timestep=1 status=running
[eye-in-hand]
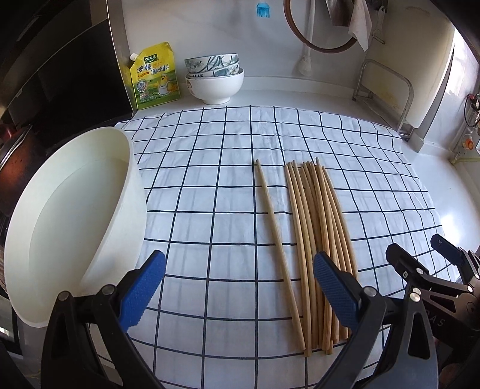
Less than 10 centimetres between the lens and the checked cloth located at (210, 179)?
no
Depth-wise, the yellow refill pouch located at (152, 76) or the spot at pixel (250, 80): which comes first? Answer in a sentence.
In the depth comparison of the yellow refill pouch located at (152, 76) and the spot at pixel (250, 80), the closer one is the yellow refill pouch located at (152, 76).
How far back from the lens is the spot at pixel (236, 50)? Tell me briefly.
The spot at pixel (236, 50) sits 35 centimetres from the camera.
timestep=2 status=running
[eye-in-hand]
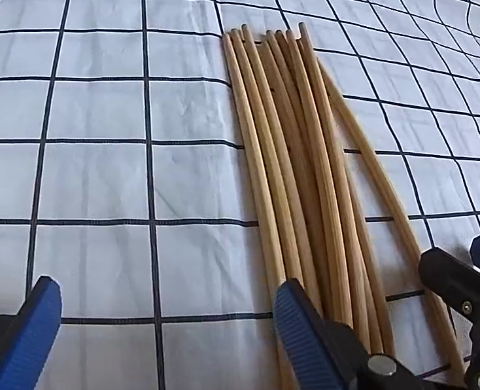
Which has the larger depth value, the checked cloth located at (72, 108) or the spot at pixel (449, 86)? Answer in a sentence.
Of the checked cloth located at (72, 108) and the spot at pixel (449, 86), the one sitting further away is the spot at pixel (449, 86).
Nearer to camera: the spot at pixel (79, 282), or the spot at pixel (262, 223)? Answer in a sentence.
Looking at the spot at pixel (79, 282) and the spot at pixel (262, 223), the camera sits closer to the spot at pixel (79, 282).
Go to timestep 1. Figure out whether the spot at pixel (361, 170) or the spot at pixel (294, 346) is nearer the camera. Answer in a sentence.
Comparing the spot at pixel (294, 346) with the spot at pixel (361, 170), the nearer to the camera is the spot at pixel (294, 346).
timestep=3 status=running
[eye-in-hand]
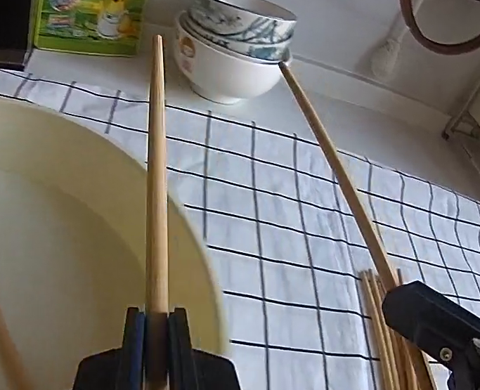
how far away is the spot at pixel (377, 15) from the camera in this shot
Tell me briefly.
The spot at pixel (377, 15) sits 54 centimetres from the camera.
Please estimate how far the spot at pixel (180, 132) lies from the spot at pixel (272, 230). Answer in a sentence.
The 3D distance between the spot at pixel (180, 132) and the spot at pixel (272, 230) comes to 13 centimetres.
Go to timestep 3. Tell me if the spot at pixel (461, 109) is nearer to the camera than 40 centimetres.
no
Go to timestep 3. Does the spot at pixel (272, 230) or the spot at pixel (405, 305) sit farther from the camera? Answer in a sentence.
Of the spot at pixel (272, 230) and the spot at pixel (405, 305), the more distant from the viewpoint is the spot at pixel (272, 230).
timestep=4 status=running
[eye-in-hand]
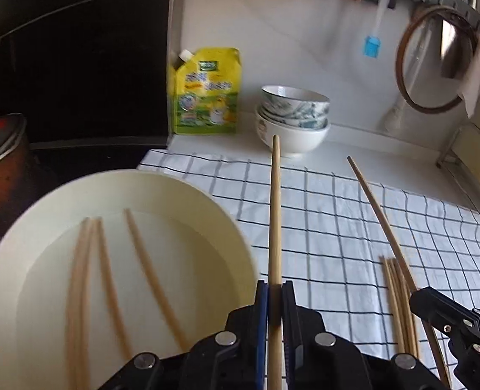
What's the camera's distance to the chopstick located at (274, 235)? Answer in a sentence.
The chopstick located at (274, 235) has a depth from the camera of 14 centimetres.
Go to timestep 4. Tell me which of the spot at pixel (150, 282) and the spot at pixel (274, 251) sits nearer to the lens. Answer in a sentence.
The nearer to the camera, of the spot at pixel (150, 282) and the spot at pixel (274, 251), is the spot at pixel (274, 251).
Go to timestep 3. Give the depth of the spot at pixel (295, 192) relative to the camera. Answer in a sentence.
Measured from the camera, the spot at pixel (295, 192) is 41 centimetres away.
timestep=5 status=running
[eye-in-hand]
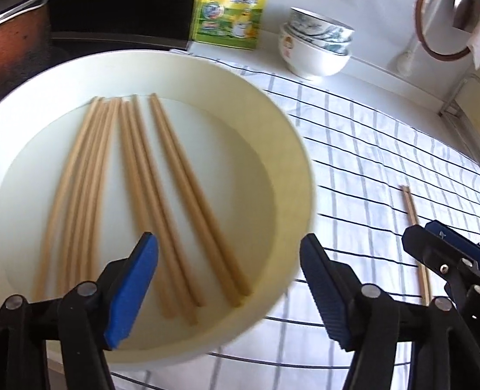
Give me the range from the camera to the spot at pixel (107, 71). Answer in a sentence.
The estimated depth of the spot at pixel (107, 71) from the camera is 24 centimetres.
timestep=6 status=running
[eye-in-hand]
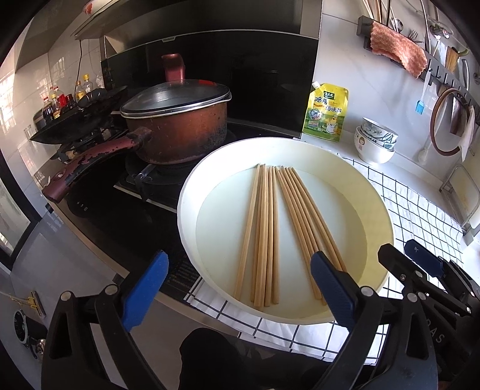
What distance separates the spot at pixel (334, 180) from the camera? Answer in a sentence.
The estimated depth of the spot at pixel (334, 180) from the camera is 30 centimetres.
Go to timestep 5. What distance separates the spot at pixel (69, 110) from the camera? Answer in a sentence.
The distance from the camera to the spot at pixel (69, 110) is 24 centimetres.
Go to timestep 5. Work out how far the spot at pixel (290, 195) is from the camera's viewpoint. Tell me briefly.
The depth of the spot at pixel (290, 195) is 22 centimetres.
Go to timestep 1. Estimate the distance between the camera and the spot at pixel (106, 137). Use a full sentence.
The camera's distance to the spot at pixel (106, 137) comes out to 21 centimetres.
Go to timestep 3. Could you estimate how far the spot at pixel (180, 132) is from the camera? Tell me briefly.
The depth of the spot at pixel (180, 132) is 40 centimetres.
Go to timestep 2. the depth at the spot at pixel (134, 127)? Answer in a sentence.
The spot at pixel (134, 127) has a depth from the camera of 17 centimetres.
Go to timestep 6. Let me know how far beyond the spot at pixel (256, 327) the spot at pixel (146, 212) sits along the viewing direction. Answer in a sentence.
Relative to the camera, the spot at pixel (146, 212) is deeper than the spot at pixel (256, 327) by 11 centimetres.
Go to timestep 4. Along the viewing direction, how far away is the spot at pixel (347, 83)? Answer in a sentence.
From the lens, the spot at pixel (347, 83) is about 46 centimetres away.
